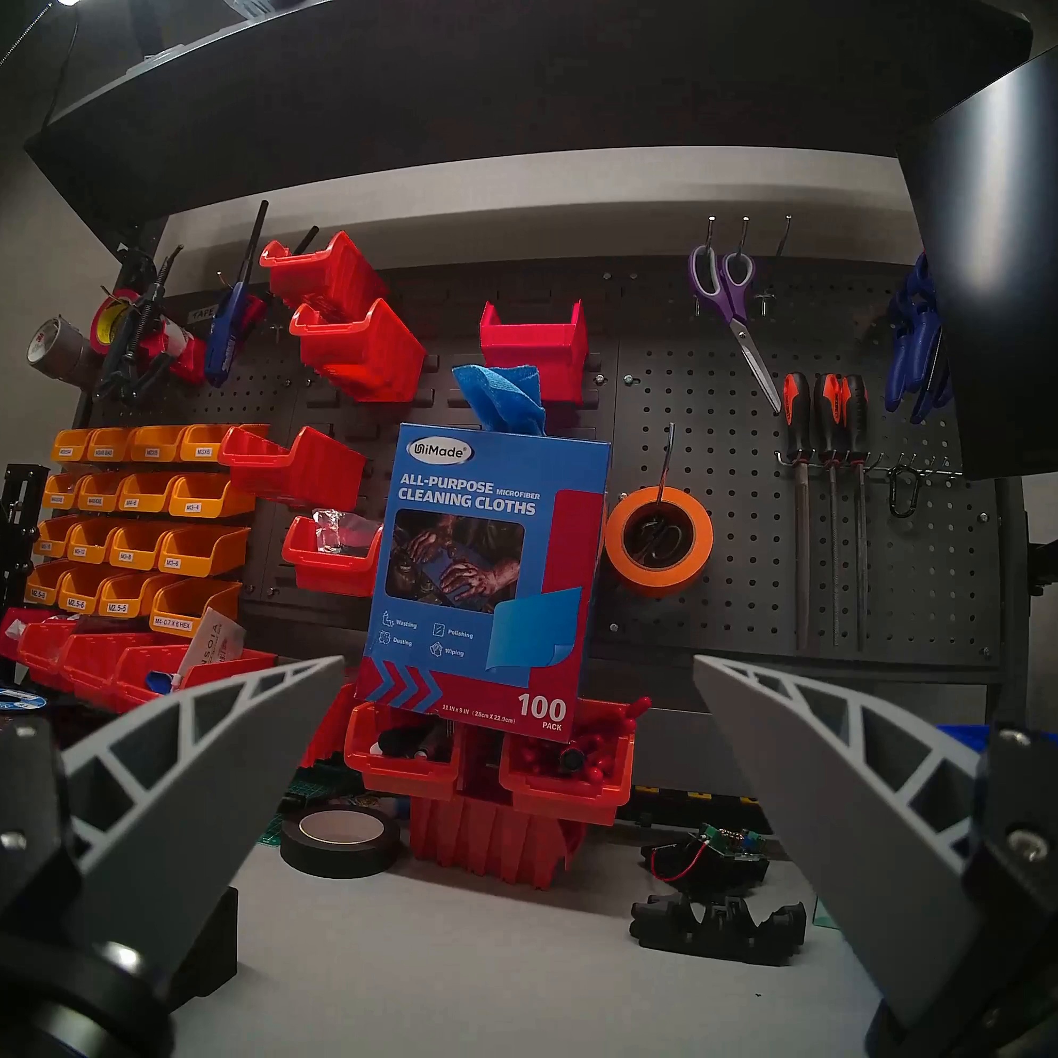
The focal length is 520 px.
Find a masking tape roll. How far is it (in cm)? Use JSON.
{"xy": [649, 582], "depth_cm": 53.4}
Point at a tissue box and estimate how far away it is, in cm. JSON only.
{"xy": [488, 556], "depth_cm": 41.4}
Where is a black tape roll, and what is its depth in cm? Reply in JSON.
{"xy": [341, 839], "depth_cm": 44.0}
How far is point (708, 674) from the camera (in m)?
0.101
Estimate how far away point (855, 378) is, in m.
0.562
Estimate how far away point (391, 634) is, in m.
0.423
